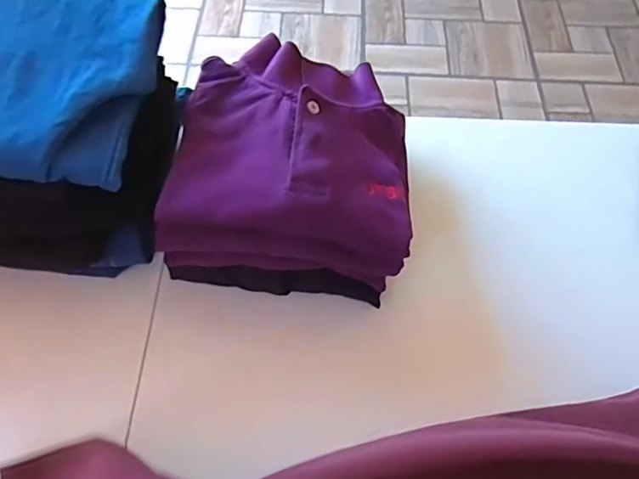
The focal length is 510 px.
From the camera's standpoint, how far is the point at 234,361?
24.48 inches

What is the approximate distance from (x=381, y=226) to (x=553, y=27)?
184.4 centimetres

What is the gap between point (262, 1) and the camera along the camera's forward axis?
6.399 ft

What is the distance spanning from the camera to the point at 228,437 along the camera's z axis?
1.967ft

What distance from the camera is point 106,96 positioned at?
1.435ft

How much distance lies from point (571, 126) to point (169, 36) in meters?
1.563

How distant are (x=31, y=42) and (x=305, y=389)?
45.3cm

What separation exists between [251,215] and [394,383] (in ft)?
0.920

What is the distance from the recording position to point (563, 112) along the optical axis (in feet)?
5.613

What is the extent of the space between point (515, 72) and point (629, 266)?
1.361 m

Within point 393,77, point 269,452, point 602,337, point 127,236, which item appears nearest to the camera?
point 127,236

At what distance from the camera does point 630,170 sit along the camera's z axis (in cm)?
62.1

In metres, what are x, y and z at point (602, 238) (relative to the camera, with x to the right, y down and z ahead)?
(0.342, -0.002, 0.623)

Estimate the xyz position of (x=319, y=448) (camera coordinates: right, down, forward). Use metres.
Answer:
(0.000, 0.242, 0.594)

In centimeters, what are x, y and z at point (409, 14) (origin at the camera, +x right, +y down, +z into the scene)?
(34.4, -85.4, 195.6)

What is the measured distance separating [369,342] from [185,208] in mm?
281

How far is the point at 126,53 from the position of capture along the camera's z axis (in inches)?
17.71

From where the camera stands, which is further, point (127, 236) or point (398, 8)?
point (398, 8)

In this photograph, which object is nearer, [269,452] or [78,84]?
[78,84]

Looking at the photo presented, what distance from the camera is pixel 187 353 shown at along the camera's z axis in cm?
61.6

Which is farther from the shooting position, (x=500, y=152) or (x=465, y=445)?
(x=500, y=152)

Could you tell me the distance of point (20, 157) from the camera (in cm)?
41.5

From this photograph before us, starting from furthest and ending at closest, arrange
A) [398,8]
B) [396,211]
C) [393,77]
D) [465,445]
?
[398,8] → [393,77] → [396,211] → [465,445]
